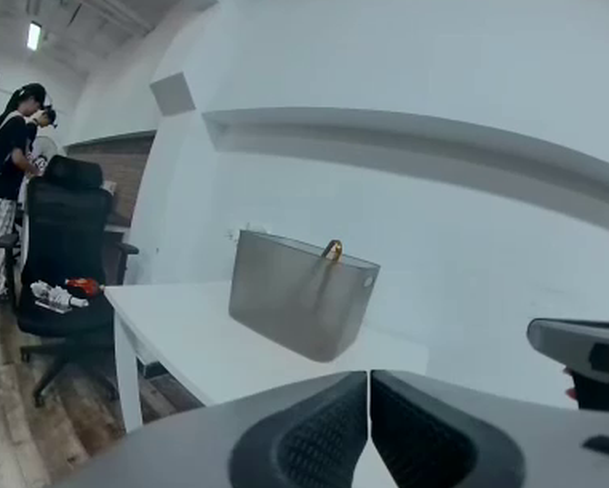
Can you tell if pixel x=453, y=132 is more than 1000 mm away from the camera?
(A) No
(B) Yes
(A)
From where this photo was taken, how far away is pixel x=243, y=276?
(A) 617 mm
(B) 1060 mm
(A)
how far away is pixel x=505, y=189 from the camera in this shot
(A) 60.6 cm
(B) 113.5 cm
(A)
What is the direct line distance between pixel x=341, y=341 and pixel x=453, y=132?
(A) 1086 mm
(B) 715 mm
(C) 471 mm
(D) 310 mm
(B)
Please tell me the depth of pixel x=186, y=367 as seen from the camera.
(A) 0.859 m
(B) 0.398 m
(B)
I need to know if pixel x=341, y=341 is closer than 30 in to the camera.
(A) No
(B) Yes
(B)
